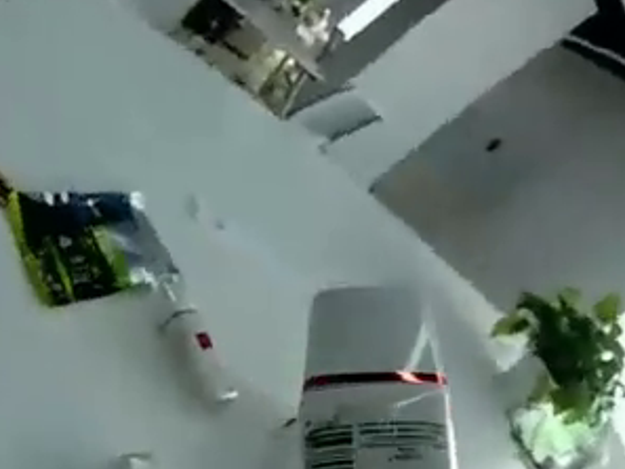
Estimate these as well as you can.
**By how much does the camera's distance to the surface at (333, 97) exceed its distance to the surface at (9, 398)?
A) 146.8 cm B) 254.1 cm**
A) 146.8 cm

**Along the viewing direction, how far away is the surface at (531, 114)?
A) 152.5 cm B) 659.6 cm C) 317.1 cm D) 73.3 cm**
C) 317.1 cm

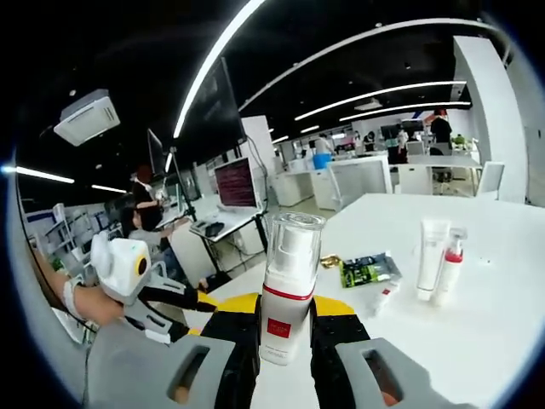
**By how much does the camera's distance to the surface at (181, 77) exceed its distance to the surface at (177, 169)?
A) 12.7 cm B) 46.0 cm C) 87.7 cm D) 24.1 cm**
B) 46.0 cm

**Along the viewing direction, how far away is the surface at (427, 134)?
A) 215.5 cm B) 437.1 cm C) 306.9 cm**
C) 306.9 cm

